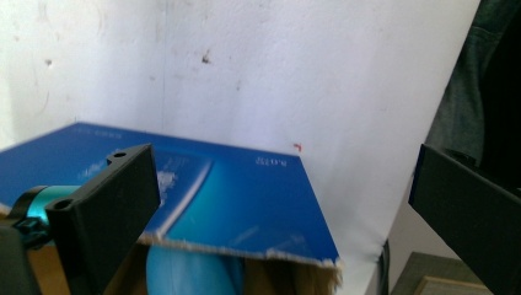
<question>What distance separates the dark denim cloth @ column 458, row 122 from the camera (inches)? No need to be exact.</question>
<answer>15 inches</answer>
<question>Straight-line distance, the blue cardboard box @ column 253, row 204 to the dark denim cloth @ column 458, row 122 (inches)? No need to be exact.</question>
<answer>14 inches</answer>
